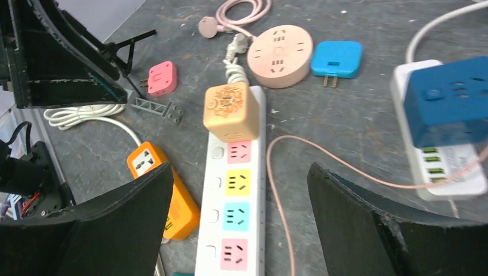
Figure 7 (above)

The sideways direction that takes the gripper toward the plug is right.
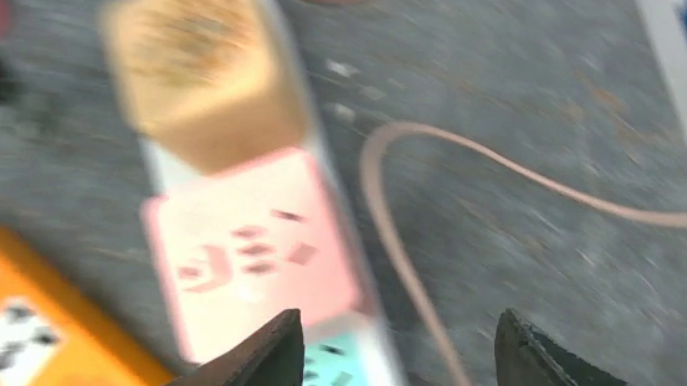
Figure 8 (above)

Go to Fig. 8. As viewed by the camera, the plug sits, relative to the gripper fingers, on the left.
